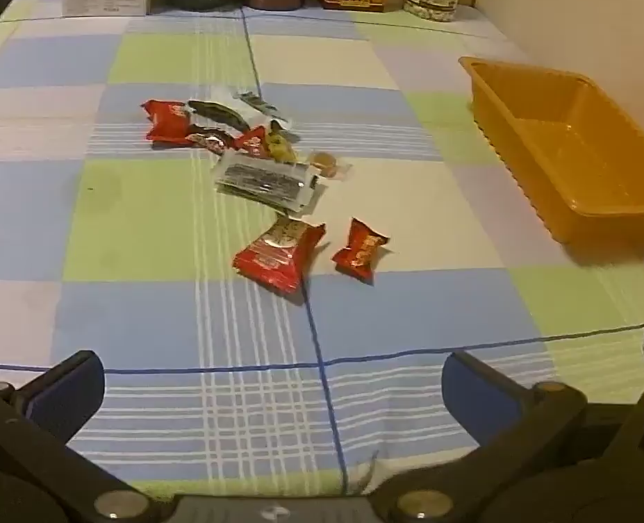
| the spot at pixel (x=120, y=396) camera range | 12 inches |
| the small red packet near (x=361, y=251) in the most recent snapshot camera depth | 15 inches |
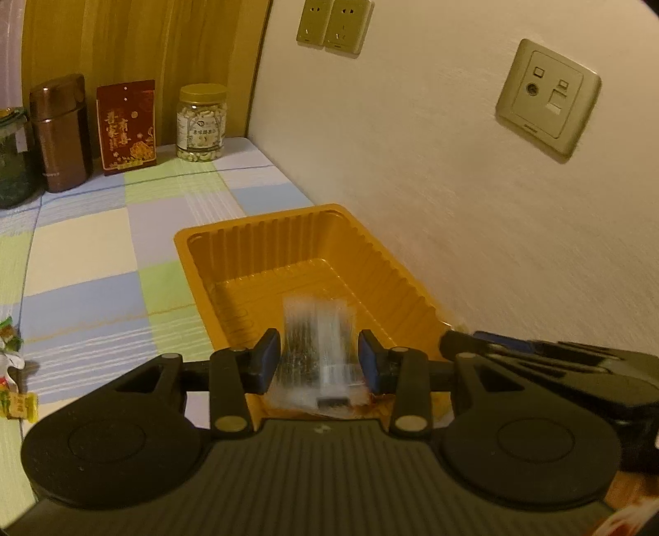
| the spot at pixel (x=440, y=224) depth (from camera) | 13 inches |
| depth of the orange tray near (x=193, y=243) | 12 inches |
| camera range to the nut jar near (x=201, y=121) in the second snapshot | 19 inches |
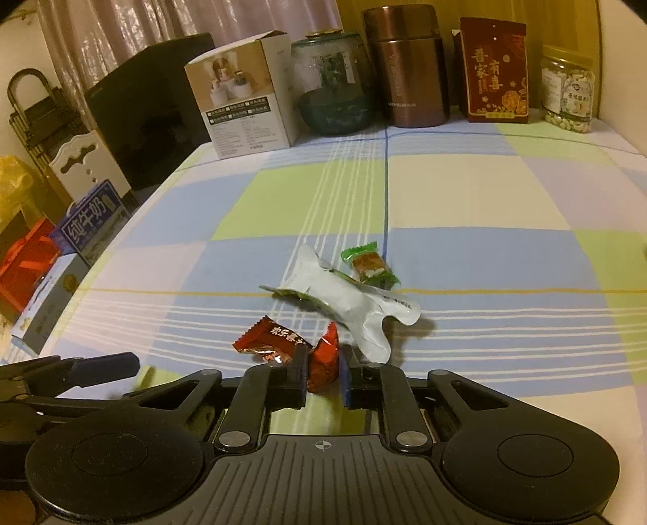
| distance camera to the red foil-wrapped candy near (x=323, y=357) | 5 inches |
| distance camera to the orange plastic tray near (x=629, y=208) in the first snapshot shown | 16 inches |
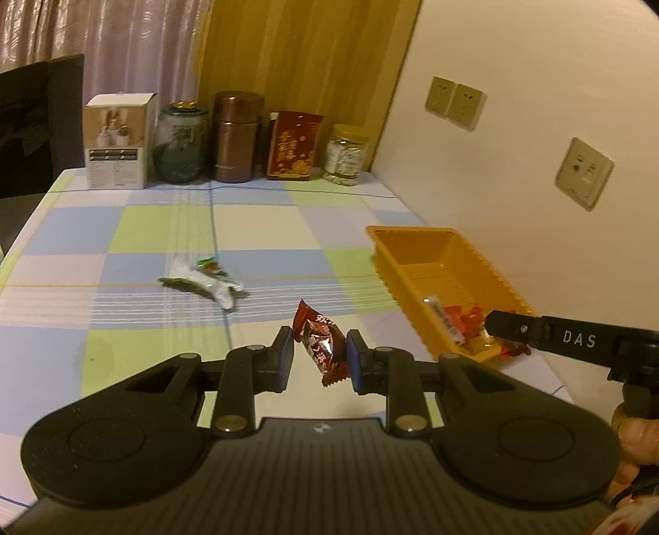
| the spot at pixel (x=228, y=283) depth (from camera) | 15 inches |
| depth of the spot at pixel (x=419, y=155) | 28 inches |
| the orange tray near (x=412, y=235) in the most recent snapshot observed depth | 20 inches |
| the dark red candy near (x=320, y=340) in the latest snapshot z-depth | 6 inches |
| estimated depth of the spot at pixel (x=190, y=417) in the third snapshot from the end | 9 inches |
